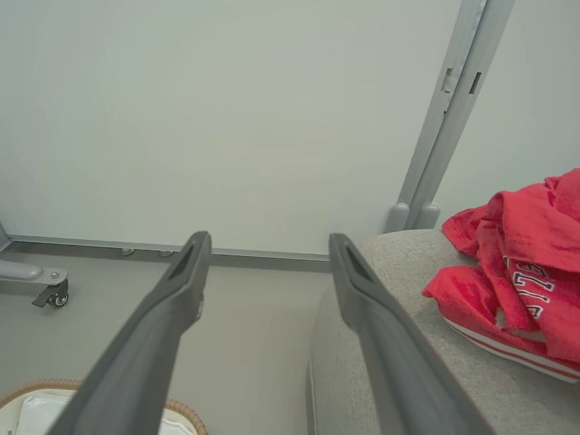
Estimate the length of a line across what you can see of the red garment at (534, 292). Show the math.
Real size ≈ 14.1 cm
Edge pixels: (534, 184), (534, 368)
Apparent size = 368 - 184 = 184 px
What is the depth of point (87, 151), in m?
0.61
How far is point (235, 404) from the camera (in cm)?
51.2
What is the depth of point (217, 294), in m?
0.72
